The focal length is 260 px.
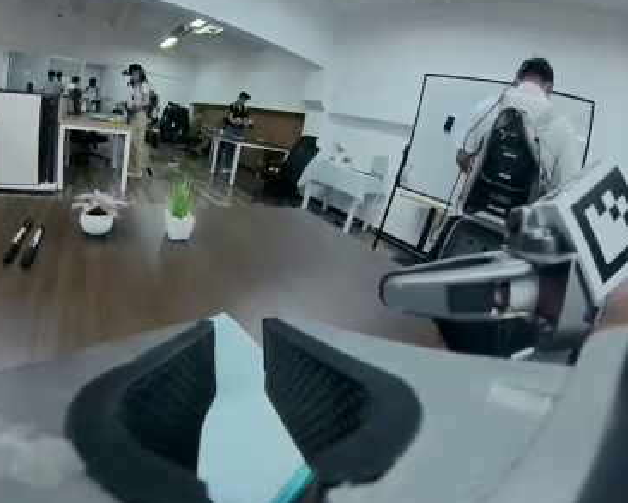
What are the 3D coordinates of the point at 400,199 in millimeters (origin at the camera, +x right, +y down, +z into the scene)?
(1010, -559, 3037)

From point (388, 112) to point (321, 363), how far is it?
10.640 feet

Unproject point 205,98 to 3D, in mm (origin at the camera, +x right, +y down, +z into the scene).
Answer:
(-1988, -2942, 4099)

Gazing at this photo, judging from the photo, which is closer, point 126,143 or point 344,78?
point 126,143

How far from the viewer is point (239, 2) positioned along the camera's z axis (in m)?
1.851

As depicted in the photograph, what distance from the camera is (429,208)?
2824 millimetres

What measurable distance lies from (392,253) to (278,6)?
3108 millimetres

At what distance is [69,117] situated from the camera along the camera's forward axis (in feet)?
5.439

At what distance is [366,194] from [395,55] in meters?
1.664

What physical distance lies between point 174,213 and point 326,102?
135.21 inches

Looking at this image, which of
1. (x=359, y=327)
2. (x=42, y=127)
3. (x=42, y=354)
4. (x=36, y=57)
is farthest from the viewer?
(x=36, y=57)

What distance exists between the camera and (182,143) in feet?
13.712

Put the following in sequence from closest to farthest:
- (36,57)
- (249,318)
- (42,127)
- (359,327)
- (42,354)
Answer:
(42,354) → (249,318) → (359,327) → (42,127) → (36,57)

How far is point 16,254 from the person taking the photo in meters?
0.225

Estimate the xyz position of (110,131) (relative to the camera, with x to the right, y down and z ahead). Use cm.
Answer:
(-189.8, -110.0, 176.3)

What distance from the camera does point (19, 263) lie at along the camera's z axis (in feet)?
0.727

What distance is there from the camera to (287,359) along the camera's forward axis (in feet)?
0.336

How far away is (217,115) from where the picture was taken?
13.442 ft

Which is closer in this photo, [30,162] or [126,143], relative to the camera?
[30,162]

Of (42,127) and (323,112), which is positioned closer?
(42,127)

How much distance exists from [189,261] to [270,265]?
6.06 inches

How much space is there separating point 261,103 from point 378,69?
7.146 feet

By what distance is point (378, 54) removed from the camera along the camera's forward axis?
265.0 cm
